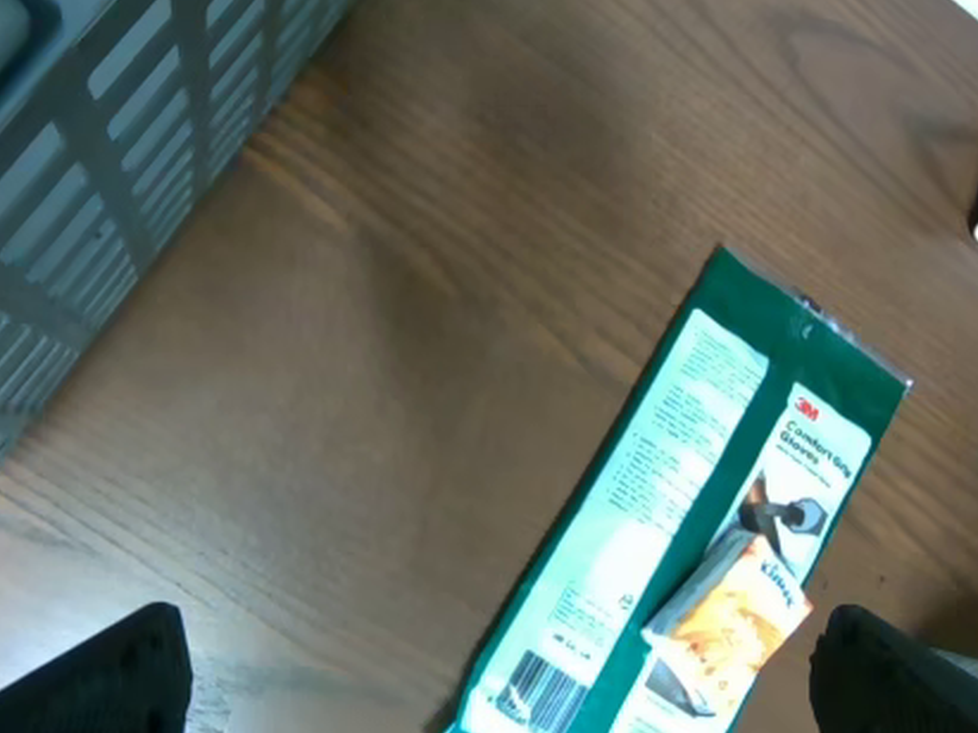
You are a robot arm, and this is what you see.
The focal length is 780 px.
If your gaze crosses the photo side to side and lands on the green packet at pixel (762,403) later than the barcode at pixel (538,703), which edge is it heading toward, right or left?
right
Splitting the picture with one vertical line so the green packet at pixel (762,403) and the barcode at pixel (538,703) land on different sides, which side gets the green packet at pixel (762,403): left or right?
right
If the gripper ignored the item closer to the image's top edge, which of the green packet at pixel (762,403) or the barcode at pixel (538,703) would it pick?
the barcode
